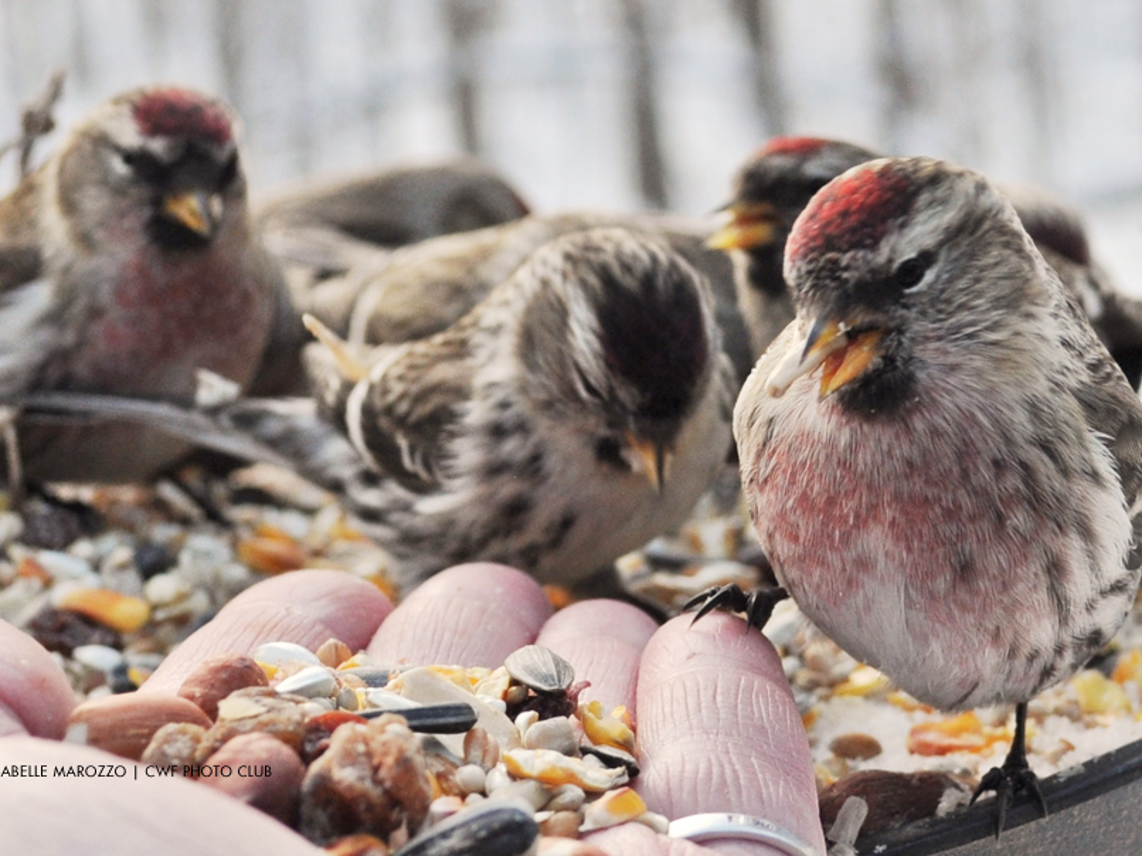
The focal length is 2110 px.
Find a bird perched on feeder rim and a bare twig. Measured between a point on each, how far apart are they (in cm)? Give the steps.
Bird perched on feeder rim: at (947, 448), depth ≈ 23.7 cm
Bare twig: at (26, 138), depth ≈ 37.1 cm
Gap across the image ≈ 15.7 cm
Depth gap = 37.1 - 23.7 = 13.4 cm
Total distance = sqrt(gap across the image^2 + depth gap^2) = sqrt(15.7^2 + 13.4^2) = 20.6 cm
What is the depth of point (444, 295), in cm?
36.5
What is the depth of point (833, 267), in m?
0.229
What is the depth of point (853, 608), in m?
0.246
